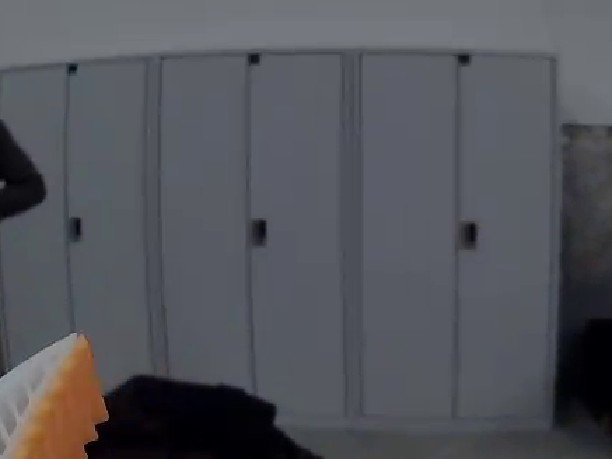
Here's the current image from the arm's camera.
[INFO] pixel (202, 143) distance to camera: 147.9 inches
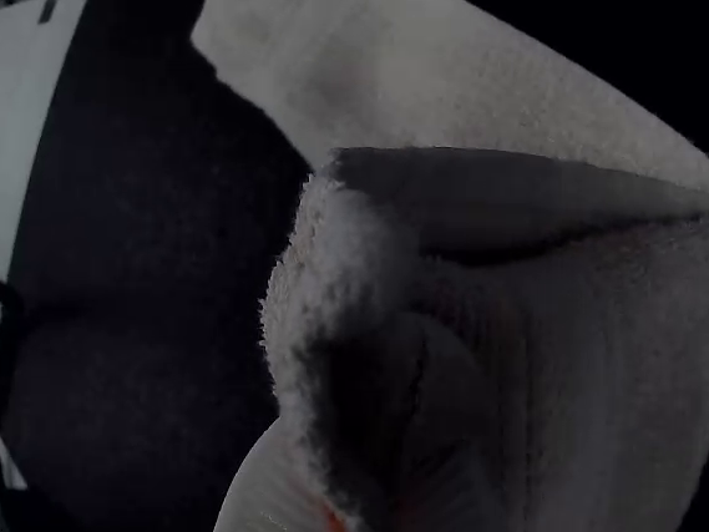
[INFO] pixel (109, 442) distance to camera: 15.4 inches
